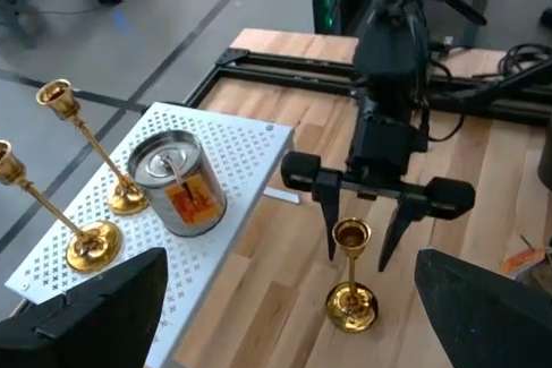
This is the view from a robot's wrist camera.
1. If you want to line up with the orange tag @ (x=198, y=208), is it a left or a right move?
Left.
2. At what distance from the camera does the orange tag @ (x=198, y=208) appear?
34.9 centimetres.
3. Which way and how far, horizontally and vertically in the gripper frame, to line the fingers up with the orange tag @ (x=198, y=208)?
Left: 6.6 centimetres / down: 6.5 centimetres.
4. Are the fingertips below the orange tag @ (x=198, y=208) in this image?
Yes.
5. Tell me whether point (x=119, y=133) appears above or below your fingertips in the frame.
Above.
